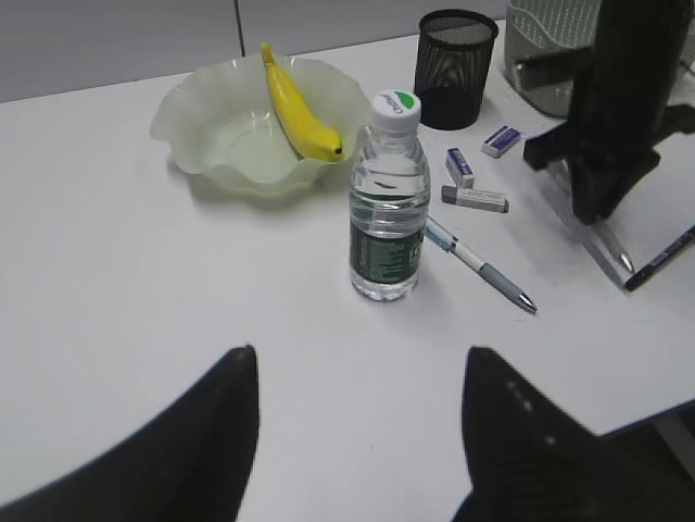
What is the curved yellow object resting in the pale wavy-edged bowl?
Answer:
It is a banana, possibly a toy one.
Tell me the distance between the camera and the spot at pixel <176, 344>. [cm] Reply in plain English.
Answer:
Depth: 41 cm.
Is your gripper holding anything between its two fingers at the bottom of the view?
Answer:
No, it's empty.
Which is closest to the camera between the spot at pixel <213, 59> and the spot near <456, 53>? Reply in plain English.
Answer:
The spot near <456, 53> is nearer.
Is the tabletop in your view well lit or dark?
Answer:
The tabletop is brightly and fairly evenly lit.
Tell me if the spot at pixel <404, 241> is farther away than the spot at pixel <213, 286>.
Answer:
no
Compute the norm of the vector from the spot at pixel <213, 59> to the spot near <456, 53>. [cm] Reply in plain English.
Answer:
About 32 cm.
